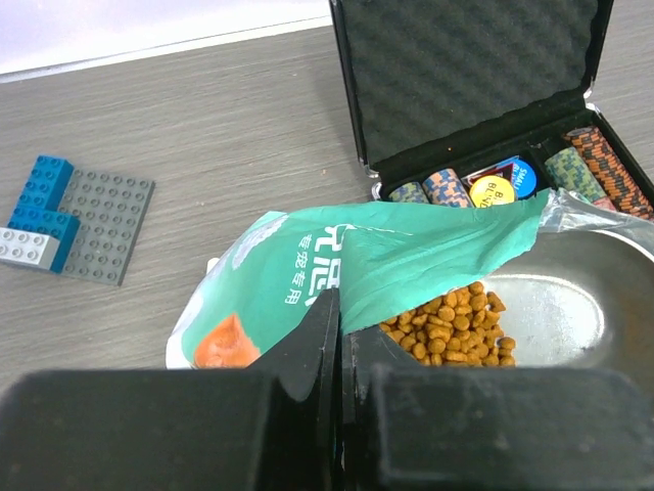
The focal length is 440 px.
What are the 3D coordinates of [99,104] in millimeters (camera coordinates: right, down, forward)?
(-288, -178, 570)

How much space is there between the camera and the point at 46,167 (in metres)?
0.509

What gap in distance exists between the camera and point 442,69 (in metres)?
0.446

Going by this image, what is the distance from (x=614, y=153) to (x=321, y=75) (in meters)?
0.370

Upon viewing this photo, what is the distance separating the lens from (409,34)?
1.346 ft

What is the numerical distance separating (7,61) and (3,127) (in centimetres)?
9.3

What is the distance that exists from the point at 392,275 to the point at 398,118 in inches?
14.61

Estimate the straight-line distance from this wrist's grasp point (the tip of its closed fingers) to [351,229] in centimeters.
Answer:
2.9

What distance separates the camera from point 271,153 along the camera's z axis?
1.783 feet

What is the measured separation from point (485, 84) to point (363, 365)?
1.538 ft

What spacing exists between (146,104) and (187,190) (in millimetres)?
137

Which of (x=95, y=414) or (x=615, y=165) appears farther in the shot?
(x=615, y=165)

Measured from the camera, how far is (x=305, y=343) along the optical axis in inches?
3.82

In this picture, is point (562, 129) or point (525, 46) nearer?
point (525, 46)

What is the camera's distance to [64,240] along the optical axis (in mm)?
488

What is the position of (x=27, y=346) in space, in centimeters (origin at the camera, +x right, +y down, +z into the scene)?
(-31.4, 10.6, 47.4)

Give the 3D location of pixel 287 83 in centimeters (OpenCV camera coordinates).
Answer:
(-5.0, -21.1, 57.7)

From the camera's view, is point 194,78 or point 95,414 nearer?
point 95,414

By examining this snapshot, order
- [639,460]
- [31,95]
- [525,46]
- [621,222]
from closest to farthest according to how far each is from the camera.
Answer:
1. [639,460]
2. [621,222]
3. [525,46]
4. [31,95]

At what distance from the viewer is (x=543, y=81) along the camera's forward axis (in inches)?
19.53

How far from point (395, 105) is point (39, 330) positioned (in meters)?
0.445

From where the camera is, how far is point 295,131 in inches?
21.76

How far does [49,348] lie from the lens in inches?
18.62

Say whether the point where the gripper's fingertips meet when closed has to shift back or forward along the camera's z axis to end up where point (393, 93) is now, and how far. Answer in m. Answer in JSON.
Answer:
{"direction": "forward", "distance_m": 0.296}

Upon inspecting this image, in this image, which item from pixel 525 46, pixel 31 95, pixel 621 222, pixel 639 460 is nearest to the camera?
pixel 639 460

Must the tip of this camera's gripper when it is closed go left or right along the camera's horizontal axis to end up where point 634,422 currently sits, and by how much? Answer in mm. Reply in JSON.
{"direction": "right", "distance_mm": 19}

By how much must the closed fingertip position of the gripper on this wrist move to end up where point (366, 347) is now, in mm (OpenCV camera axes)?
(5, 3, -56)
